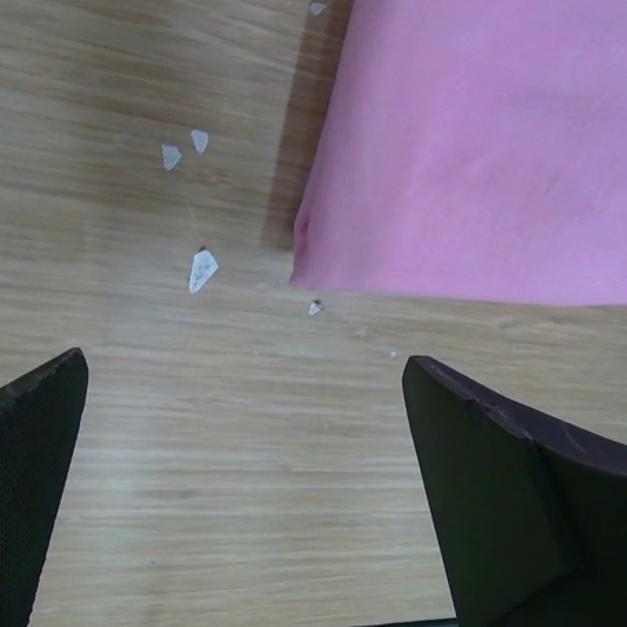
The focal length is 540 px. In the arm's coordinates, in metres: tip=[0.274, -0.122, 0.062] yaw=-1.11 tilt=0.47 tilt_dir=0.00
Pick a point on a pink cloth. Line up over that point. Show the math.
Pink cloth: at (510, 155)
Spot straight below the gripper: (218, 288)
Offset right in the image ≈ 0.090 m
Offset up in the image ≈ 0.049 m
Image right, in the arm's axes = (cos(yaw), sin(yaw)) = (cos(-1.11), sin(-1.11)) = (0.445, -0.896)
Image up, in the arm's axes = (-sin(yaw), cos(yaw)) = (0.896, 0.445)
Move = offset right × image right + offset up × image up = 0.090 × (0.445, -0.896) + 0.049 × (0.896, 0.445) = (0.084, -0.059) m
New position = tip + move = (0.274, -0.122) + (0.084, -0.059) = (0.358, -0.181) m
Distance to move = √(0.084² + (-0.059)²) = 0.103 m
Lined up already (within 0.02 m)? 0.103 ≥ 0.02, so no
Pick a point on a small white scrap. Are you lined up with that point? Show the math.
Small white scrap: at (203, 269)
Spot straight below the gripper: (218, 288)
Offset right in the image ≈ -0.005 m
Offset up in the image ≈ 0.007 m
Image right, in the arm's axes = (cos(yaw), sin(yaw)) = (cos(-1.11), sin(-1.11)) = (0.445, -0.896)
Image up, in the arm's axes = (-sin(yaw), cos(yaw)) = (0.896, 0.445)
Move = offset right × image right + offset up × image up = -0.005 × (0.445, -0.896) + 0.007 × (0.896, 0.445) = (0.004, 0.008) m
New position = tip + move = (0.274, -0.122) + (0.004, 0.008) = (0.278, -0.114) m
Distance to move = √(0.004² + 0.008²) = 0.009 m
Lined up (within 0.02 m)? 0.009 < 0.02, so yes
